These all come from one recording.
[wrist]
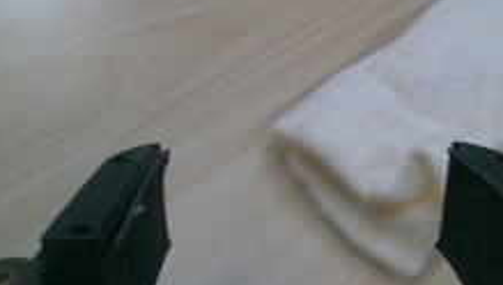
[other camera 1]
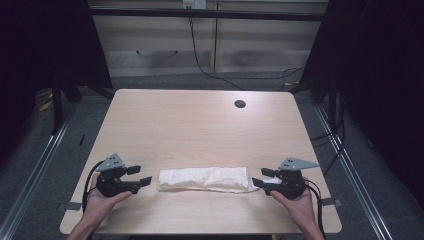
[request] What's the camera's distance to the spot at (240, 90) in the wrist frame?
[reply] The spot at (240, 90) in the wrist frame sits about 19.2 centimetres away.
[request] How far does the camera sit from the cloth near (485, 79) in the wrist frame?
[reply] 19.6 centimetres, roughly.
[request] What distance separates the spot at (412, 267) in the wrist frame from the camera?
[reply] Roughly 15.5 centimetres from the viewpoint.
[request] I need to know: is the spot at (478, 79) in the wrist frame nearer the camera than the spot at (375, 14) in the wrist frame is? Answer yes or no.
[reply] yes
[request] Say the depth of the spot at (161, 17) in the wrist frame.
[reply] The depth is 21.0 centimetres.
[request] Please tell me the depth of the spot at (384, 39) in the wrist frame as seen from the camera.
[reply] About 22.6 centimetres from the camera.
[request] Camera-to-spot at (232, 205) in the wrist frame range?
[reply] Roughly 16.1 centimetres.
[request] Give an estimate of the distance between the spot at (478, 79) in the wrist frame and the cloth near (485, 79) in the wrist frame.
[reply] About 0.3 centimetres.
